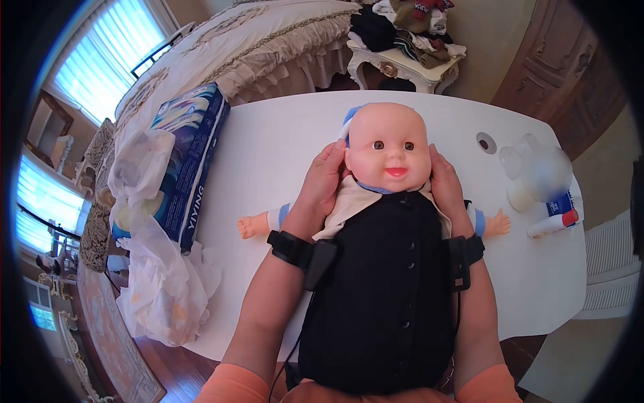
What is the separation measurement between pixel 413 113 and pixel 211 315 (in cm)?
45.1

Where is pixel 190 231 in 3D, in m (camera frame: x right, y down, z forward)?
(-0.252, 0.042, 0.303)

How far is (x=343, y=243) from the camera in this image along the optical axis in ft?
0.835

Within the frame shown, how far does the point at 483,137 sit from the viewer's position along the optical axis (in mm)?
362

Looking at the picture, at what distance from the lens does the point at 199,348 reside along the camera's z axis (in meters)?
0.251

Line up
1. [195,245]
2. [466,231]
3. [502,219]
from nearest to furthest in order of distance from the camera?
[466,231], [502,219], [195,245]

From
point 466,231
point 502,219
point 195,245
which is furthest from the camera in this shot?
point 195,245

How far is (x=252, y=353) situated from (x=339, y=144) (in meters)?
0.291

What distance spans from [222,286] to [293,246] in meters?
0.173

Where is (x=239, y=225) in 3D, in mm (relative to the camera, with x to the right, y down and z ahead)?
(-147, 28, 306)

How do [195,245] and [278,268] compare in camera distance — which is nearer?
[278,268]

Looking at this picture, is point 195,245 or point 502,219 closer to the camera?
point 502,219

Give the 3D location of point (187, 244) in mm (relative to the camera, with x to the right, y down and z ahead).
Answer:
(-252, 63, 293)

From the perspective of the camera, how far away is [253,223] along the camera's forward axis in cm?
30.6

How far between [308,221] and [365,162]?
104 mm

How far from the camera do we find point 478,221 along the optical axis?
26.3 centimetres

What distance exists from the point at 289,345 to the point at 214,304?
0.148 metres

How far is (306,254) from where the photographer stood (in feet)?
0.865

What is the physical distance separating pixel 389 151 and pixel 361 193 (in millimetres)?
69

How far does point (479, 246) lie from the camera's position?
0.234 metres

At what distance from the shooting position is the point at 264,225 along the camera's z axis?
302 millimetres

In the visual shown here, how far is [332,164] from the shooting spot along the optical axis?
0.273 metres
